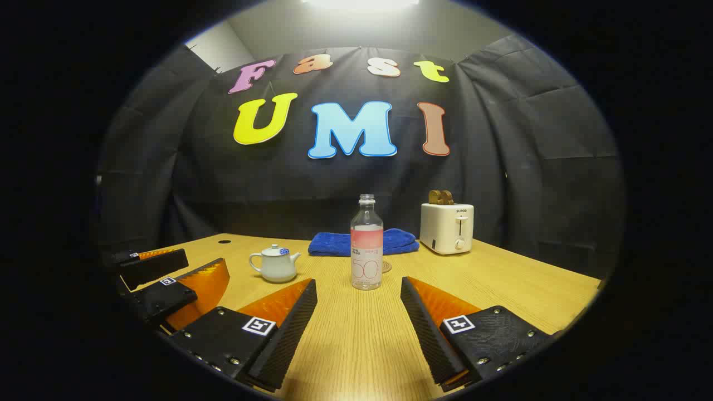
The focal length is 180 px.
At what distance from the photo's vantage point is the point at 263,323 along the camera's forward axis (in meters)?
0.063

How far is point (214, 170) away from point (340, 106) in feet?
2.299

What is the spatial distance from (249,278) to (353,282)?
9.35 inches

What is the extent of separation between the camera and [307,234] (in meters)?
0.701

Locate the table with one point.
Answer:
(356, 345)

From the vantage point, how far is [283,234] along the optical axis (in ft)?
2.290

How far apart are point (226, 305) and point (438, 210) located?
57.3 cm

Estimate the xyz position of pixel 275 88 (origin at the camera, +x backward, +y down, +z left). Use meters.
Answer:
(-0.670, -0.712, 0.440)

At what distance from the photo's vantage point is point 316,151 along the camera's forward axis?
26.86 inches

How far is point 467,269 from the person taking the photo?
0.350 metres

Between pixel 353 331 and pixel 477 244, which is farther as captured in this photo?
pixel 477 244

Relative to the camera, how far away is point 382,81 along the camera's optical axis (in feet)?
2.300

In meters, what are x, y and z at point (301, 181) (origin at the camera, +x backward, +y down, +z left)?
(-0.685, -0.110, 0.229)

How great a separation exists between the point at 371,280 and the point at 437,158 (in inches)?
26.00

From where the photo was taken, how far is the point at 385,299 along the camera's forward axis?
0.879 ft

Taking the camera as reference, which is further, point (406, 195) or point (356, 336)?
point (406, 195)

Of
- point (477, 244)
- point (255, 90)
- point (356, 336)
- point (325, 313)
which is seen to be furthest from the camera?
point (255, 90)

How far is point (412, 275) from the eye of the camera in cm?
36.5
